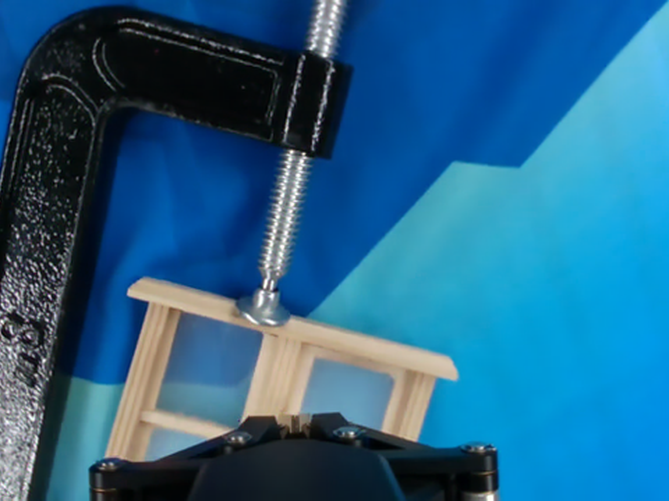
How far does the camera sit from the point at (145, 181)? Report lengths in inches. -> ~10.7 in.
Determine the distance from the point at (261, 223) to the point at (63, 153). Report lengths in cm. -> ~8.8 cm.
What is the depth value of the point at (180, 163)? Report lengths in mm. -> ~272 mm.
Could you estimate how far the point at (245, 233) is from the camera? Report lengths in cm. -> ~28.0 cm.
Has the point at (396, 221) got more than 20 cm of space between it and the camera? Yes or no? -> Yes.
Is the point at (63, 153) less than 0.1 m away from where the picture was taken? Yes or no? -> No.
